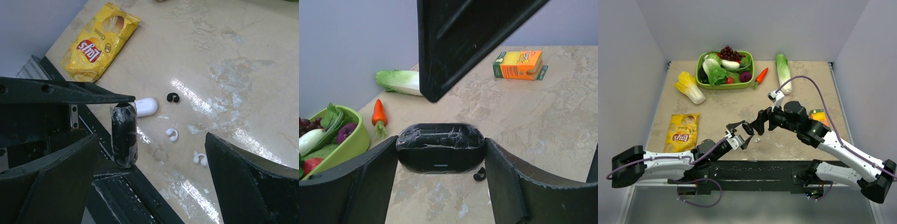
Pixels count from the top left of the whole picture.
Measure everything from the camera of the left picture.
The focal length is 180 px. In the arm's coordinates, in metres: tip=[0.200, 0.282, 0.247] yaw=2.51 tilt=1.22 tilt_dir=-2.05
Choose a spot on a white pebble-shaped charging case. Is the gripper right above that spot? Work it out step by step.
White pebble-shaped charging case: at (146, 107)
Spot straight below the gripper: (197, 157)
Error right in the image ~ -0.098 m
Error up in the image ~ 0.110 m
Image right, in the arm's axes = (cos(yaw), sin(yaw)) = (cos(2.51), sin(2.51)) = (-0.807, 0.590)
Image up, in the arm's axes = (-sin(yaw), cos(yaw)) = (-0.590, -0.807)
Move = error right * image right + error up * image up = -0.098 * (-0.807, 0.590) + 0.110 * (-0.590, -0.807) = (0.014, -0.147) m
Target = tip + move = (0.200, 0.282) + (0.014, -0.147) = (0.214, 0.135) m
Length of the move = sqrt(0.014**2 + (-0.147)**2) = 0.148 m
Lined up (within 0.02 m)? 0.148 >= 0.02, so no
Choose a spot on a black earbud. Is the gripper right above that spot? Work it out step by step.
Black earbud: at (173, 98)
Spot straight below the gripper: (197, 157)
Error right in the image ~ -0.044 m
Error up in the image ~ 0.129 m
Image right, in the arm's axes = (cos(yaw), sin(yaw)) = (cos(2.51), sin(2.51)) = (-0.807, 0.590)
Image up, in the arm's axes = (-sin(yaw), cos(yaw)) = (-0.590, -0.807)
Move = error right * image right + error up * image up = -0.044 * (-0.807, 0.590) + 0.129 * (-0.590, -0.807) = (-0.041, -0.130) m
Target = tip + move = (0.200, 0.282) + (-0.041, -0.130) = (0.159, 0.152) m
Length of the move = sqrt((-0.041)**2 + (-0.130)**2) = 0.136 m
Lined up (within 0.02 m)? 0.136 >= 0.02, so no
